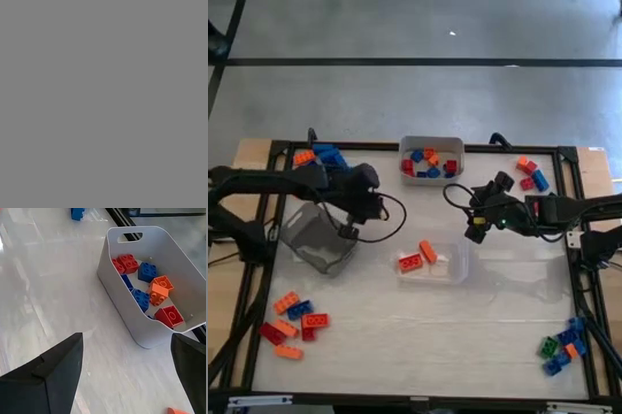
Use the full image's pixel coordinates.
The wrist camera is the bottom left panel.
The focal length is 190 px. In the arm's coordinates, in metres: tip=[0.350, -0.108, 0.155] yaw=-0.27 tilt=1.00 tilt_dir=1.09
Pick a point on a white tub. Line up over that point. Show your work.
White tub: pixel (177, 294)
Spot straight below the gripper: (79, 393)
Offset right in the image ≈ 0.169 m
Offset up in the image ≈ 0.184 m
Image right, in the arm's axes = (cos(yaw), sin(yaw)) = (cos(-0.27), sin(-0.27)) = (0.964, -0.267)
Image up, in the arm's axes = (-sin(yaw), cos(yaw)) = (0.267, 0.964)
Move = offset right × image right + offset up × image up = 0.169 × (0.964, -0.267) + 0.184 × (0.267, 0.964) = (0.212, 0.132) m
New position = tip + move = (0.350, -0.108) + (0.212, 0.132) = (0.562, 0.024) m
Length of the move = √(0.212² + 0.132²) = 0.250 m
Lined up already (within 0.02 m)? 0.250 ≥ 0.02, so no
